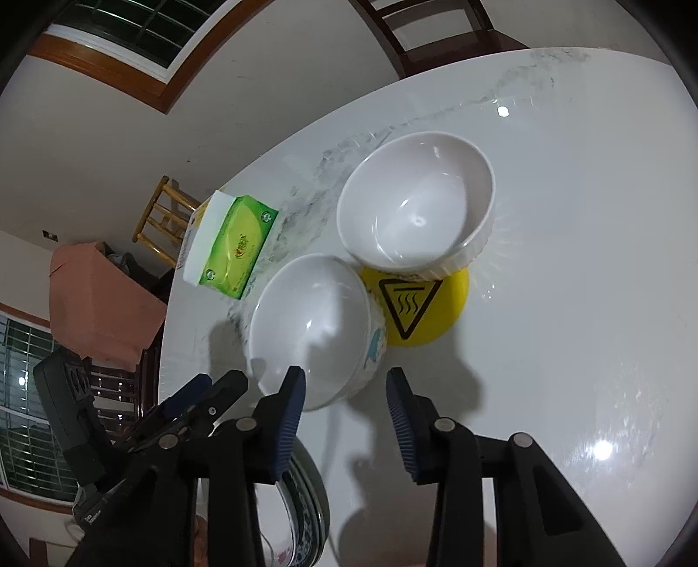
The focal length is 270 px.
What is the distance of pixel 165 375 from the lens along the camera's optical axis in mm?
489

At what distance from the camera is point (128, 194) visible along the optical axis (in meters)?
1.087

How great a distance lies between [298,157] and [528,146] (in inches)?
12.73

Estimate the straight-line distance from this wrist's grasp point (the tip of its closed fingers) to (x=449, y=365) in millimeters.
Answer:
88

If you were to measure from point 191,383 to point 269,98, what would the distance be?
1.002 metres

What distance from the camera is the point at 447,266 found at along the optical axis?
0.490 feet

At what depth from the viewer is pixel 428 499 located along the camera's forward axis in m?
0.153

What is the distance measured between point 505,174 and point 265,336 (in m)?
0.252

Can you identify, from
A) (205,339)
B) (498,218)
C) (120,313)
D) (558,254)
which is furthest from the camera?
(120,313)

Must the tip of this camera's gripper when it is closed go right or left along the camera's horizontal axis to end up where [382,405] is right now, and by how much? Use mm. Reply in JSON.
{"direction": "right", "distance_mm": 29}

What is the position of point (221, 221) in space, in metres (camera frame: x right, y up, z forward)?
(-0.161, 0.105, 0.313)

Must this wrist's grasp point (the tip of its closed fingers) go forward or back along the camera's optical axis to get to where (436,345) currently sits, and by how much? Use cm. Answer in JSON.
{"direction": "forward", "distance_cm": 5.8}

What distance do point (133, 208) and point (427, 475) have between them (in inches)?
74.13

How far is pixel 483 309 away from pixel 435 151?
0.123m

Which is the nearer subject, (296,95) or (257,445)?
(257,445)

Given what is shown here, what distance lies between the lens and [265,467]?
6.1 cm

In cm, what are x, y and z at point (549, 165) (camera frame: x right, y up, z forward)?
(17.5, 11.7, 15.7)

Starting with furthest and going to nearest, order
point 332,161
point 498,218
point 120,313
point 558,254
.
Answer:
point 120,313, point 332,161, point 498,218, point 558,254

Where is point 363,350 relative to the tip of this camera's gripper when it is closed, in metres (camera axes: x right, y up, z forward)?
(0.010, 0.009, 0.022)

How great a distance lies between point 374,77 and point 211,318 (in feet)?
3.013

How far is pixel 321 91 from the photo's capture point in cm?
74.3

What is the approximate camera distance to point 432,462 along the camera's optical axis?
64 mm

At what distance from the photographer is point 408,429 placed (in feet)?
0.263

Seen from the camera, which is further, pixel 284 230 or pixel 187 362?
pixel 187 362

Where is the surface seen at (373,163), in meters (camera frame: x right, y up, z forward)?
(0.023, 0.110, 0.191)

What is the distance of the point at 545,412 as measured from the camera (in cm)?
12.8

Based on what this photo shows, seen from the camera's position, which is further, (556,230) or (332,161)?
(332,161)
